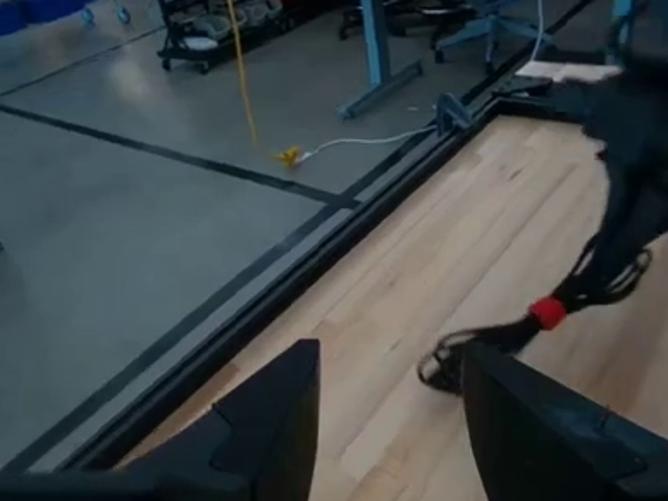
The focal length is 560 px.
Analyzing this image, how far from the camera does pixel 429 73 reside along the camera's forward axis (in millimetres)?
3377

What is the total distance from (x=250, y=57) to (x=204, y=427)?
14.370 feet

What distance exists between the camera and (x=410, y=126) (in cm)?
279.8

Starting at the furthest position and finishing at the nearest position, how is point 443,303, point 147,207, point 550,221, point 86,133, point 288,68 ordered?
point 288,68 > point 86,133 > point 147,207 > point 550,221 > point 443,303

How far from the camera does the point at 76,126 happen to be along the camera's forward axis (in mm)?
3536

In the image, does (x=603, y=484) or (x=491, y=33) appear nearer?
(x=603, y=484)

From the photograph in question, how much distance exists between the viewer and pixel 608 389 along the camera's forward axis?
1.192 ft

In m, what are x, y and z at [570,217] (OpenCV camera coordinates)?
(0.226, -0.031, 0.526)

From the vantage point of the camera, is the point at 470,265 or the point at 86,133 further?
the point at 86,133

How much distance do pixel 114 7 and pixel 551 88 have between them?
539.2 cm

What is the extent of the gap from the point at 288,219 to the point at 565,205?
1.757 m

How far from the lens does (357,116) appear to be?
9.845ft

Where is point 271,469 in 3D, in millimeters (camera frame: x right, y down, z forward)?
(-7, 25, 63)

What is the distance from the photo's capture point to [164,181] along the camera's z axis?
8.891 feet

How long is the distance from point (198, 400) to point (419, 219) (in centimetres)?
28.1

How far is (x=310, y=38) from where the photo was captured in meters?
4.291

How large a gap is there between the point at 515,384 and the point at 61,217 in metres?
2.796

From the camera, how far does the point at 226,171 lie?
270.1 cm

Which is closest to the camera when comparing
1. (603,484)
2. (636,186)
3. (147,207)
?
(603,484)

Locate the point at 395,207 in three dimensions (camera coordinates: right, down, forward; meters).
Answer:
(0.065, -0.045, 0.590)

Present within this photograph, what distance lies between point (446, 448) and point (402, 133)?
2.523 metres

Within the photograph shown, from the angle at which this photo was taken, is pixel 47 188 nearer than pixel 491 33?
Yes

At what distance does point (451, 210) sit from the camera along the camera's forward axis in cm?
57.0
